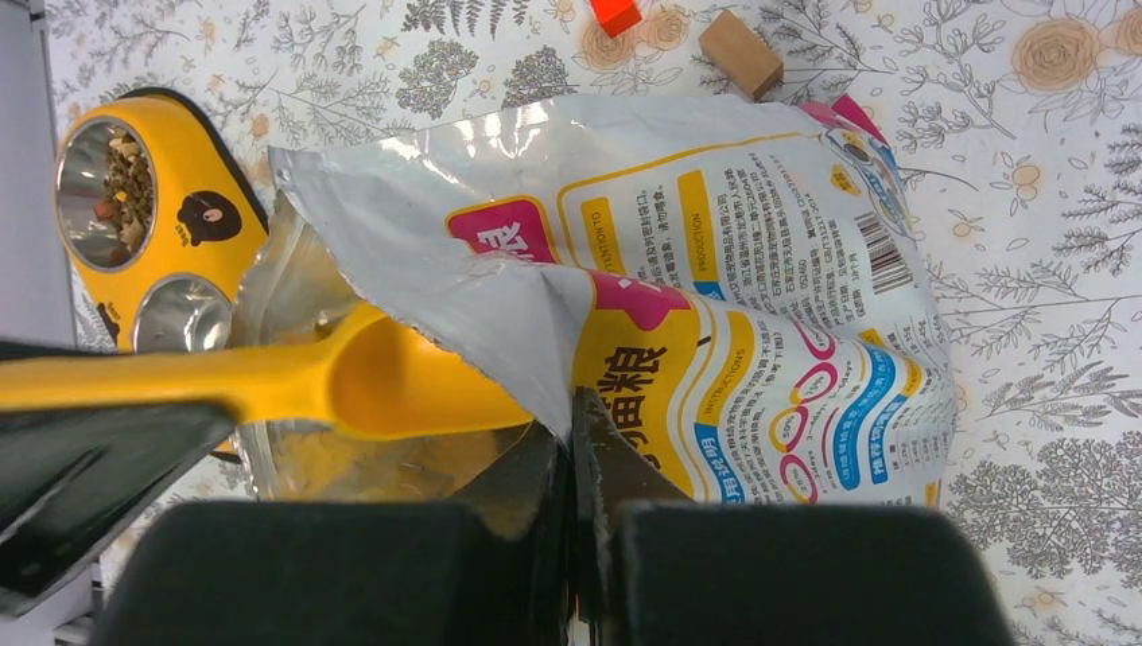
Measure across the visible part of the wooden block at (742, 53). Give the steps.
Real size ~ 2.7 cm
Endpoints: (725, 73), (758, 38)
Apparent size = sqrt((758 - 725)**2 + (73 - 38)**2) = 48 px
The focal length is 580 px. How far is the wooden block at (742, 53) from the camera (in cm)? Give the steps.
Distance = focal length * real size / apparent size = 580 * 2.7 / 48 = 32.6 cm
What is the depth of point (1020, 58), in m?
0.326
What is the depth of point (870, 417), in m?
0.199
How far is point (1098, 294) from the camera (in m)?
0.322
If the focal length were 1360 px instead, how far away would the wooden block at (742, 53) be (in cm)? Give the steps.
Distance = focal length * real size / apparent size = 1360 * 2.7 / 48 = 76.5 cm
